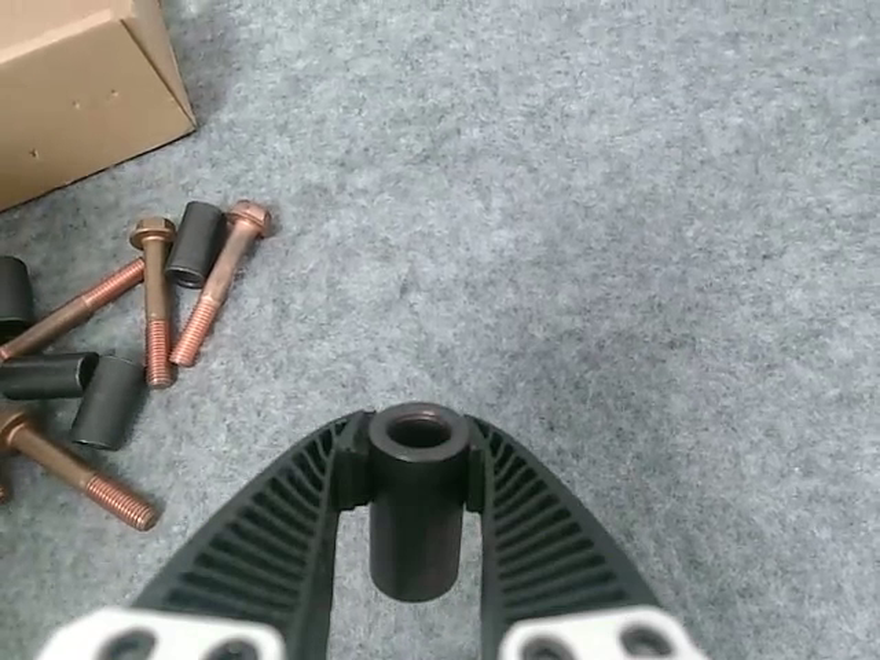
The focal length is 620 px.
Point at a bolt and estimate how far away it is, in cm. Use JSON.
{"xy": [249, 219], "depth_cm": 26.6}
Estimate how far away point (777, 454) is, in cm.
22.3
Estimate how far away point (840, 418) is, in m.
0.226
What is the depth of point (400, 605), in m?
0.213
